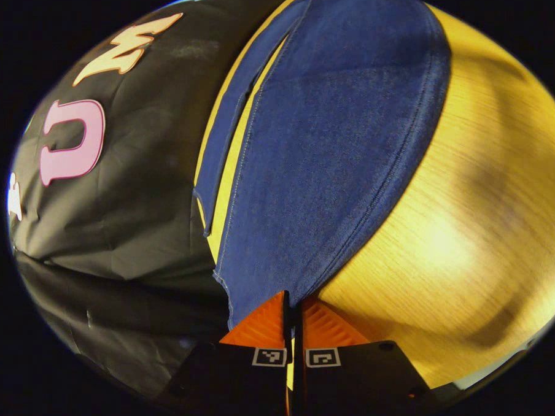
The depth of the point at (184,304) is 589 millimetres.
Measured from the camera, the point at (140,191) is 464 millimetres away.
Between the point at (422,328) and the point at (275,164), the one closer to the camera is the point at (422,328).
Between the point at (430,140) and the point at (368,139), the one lying at greater depth is the point at (368,139).
From the point at (368,139) to the point at (140,191) it is 579 millimetres.
The actual distance between the point at (275,164) and the point at (422,328) is close to 171 millimetres.
The point at (210,311) has a depth from the camera of 603 millimetres.
The vector from the point at (184,304) to the point at (430,140) has a length of 803 millimetres.
